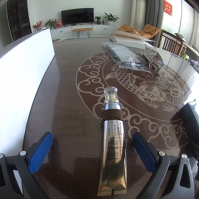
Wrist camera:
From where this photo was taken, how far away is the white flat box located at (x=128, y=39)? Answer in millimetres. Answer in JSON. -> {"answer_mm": 355}
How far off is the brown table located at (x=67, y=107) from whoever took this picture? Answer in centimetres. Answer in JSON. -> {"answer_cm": 13.6}
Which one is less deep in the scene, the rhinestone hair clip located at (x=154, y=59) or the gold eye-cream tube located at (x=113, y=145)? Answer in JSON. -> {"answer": "gold eye-cream tube"}
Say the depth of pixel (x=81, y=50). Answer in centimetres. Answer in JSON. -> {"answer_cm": 28.7}
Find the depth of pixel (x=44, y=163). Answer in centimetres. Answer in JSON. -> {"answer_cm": 8.0}
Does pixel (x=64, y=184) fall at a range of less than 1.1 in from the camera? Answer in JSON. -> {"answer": false}
